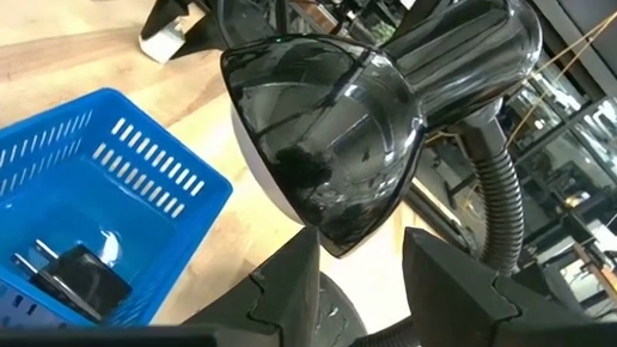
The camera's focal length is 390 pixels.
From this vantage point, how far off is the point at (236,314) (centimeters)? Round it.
Seen from the camera, the point at (236,314) lies at a depth of 6 centimeters.
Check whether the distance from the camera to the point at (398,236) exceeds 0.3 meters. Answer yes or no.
yes
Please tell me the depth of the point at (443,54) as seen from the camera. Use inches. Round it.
The depth of the point at (443,54) is 8 inches.
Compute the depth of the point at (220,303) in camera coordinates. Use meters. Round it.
The z-distance from the camera to the point at (220,303) is 0.07 meters.
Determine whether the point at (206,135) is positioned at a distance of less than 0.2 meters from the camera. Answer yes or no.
no
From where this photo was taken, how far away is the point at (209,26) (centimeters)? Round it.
From the lens, the point at (209,26) is about 44 centimeters away.
